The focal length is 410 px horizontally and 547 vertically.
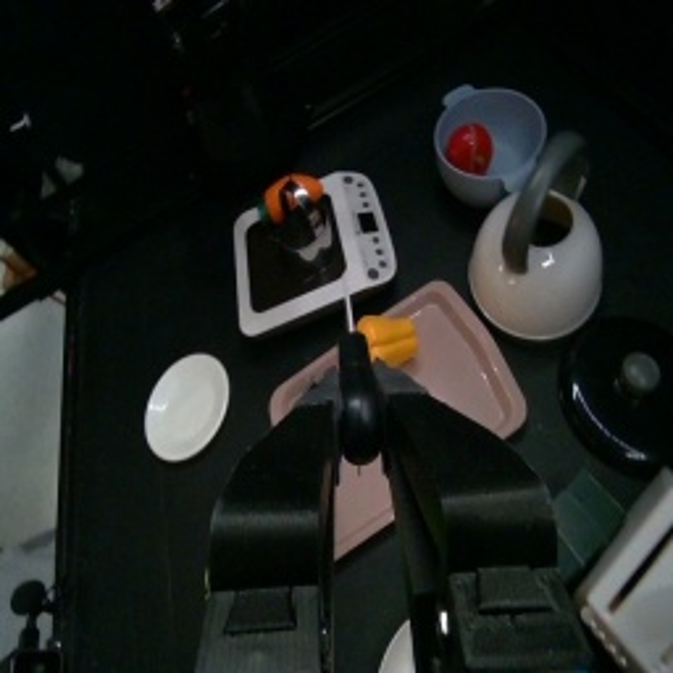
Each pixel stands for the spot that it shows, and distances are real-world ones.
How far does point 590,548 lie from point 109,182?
0.765 m

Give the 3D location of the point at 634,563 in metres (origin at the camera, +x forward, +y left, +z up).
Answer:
(0.271, -0.196, -0.114)

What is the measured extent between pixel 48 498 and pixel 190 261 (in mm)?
266

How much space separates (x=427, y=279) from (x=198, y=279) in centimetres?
29.7

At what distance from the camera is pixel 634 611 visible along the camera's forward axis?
261 mm

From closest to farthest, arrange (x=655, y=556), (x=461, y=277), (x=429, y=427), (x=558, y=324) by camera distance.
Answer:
(x=429, y=427)
(x=655, y=556)
(x=558, y=324)
(x=461, y=277)

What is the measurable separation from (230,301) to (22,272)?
432mm

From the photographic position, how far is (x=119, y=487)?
0.433 meters

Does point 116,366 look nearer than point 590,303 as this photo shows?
No

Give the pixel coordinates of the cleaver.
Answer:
(350, 369)

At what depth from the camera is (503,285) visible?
0.381m

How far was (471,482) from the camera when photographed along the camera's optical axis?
0.256ft

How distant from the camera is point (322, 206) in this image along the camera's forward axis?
1.594 feet

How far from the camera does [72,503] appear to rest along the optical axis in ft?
1.437

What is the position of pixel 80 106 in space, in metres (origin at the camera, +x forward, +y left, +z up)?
(0.659, 0.417, 0.277)

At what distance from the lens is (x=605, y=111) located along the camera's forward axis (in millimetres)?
506

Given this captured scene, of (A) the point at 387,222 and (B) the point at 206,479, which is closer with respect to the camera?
(B) the point at 206,479

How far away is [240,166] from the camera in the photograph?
1.904 feet
